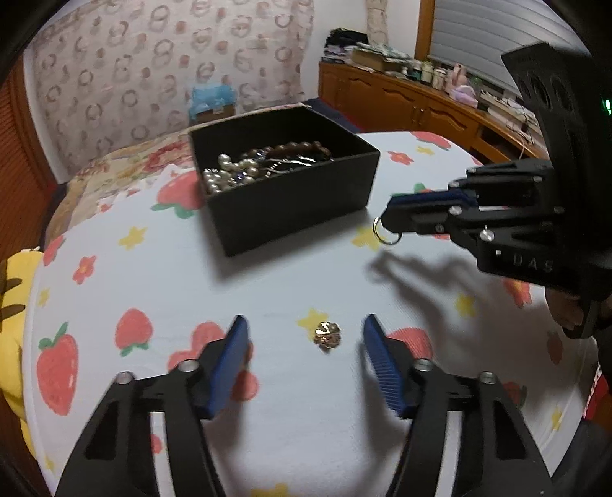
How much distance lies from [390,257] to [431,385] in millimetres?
117

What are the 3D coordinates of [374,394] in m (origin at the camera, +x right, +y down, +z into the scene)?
(0.038, 0.075, 0.112)

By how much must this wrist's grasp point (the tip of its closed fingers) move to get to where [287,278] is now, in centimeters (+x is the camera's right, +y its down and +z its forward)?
(-1.2, -2.3, 2.6)

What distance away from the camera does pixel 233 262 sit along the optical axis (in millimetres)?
163

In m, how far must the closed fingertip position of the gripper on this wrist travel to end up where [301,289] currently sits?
0.03

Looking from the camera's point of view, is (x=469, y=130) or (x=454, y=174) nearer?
(x=454, y=174)

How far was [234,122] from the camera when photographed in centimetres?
19.9

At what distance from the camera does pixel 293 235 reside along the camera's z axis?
18.0 centimetres

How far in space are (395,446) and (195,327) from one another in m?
0.14

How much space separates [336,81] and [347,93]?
0.621 feet

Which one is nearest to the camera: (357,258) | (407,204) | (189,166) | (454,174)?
(407,204)

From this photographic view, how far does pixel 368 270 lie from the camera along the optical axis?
162 mm

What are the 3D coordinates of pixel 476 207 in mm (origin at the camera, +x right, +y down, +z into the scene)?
(100, -31, 110)

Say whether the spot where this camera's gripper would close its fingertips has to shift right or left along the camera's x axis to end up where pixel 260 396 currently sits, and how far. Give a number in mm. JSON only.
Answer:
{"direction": "left", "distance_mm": 24}

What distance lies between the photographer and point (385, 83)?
117.0cm

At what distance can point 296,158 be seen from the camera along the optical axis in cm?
19.2

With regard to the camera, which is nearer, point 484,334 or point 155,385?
point 155,385

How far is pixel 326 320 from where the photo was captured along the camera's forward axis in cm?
13.9

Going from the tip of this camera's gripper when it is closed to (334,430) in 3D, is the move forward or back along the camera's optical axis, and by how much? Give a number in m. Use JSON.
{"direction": "back", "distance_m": 0.030}

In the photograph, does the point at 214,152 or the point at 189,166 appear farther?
the point at 189,166

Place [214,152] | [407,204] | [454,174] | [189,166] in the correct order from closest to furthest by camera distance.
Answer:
[407,204], [214,152], [454,174], [189,166]

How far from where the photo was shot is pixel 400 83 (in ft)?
3.54

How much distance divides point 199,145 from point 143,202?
8.8 centimetres

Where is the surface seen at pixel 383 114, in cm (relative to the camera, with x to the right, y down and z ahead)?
(53.3, -100.1, 133.1)

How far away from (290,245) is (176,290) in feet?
0.29

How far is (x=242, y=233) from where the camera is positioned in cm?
15.4

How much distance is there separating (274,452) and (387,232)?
176 millimetres
